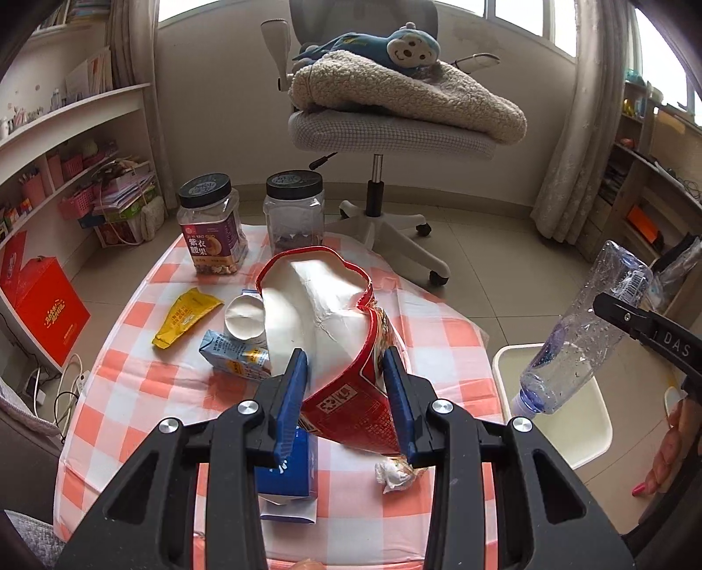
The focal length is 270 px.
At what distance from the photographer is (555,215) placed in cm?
101.6

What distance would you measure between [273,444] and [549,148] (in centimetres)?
170.4

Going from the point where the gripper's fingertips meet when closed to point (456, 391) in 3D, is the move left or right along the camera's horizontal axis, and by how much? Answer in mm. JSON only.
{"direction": "right", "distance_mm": 146}

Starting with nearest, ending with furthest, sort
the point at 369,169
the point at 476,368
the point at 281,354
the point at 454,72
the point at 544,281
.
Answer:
the point at 281,354, the point at 476,368, the point at 454,72, the point at 544,281, the point at 369,169

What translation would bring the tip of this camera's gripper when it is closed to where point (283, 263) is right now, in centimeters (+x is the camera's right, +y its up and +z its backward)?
(-3.6, 5.0, -2.3)

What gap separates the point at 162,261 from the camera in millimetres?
492

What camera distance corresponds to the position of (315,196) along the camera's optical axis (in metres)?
0.401

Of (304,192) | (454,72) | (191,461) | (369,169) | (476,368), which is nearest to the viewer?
(191,461)

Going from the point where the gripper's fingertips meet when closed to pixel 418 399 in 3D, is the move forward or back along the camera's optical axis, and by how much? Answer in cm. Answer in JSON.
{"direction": "back", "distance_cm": 4.7}

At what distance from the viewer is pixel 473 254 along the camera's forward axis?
1.012 metres

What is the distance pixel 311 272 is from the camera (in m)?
0.145

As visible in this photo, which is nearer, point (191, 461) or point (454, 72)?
point (191, 461)

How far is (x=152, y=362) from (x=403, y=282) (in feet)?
1.442

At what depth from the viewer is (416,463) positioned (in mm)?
64

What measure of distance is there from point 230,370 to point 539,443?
337 millimetres

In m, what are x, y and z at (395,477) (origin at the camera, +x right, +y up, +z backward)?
(0.048, -0.183, -0.215)

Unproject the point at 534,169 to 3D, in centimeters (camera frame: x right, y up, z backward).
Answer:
(104.9, 67.0, -112.2)

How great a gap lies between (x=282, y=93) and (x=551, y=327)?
1.419 metres

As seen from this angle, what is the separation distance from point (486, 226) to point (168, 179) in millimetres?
1616

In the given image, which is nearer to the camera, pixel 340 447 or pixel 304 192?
pixel 340 447

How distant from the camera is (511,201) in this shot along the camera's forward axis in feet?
4.180

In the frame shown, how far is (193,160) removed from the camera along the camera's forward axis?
1097 mm

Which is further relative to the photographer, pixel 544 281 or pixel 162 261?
pixel 544 281

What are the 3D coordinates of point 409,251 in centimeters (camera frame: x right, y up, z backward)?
(19.9, 12.3, -82.5)

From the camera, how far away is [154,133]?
88.2 cm

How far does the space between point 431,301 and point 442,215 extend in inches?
36.76

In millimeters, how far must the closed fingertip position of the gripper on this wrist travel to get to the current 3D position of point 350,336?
20
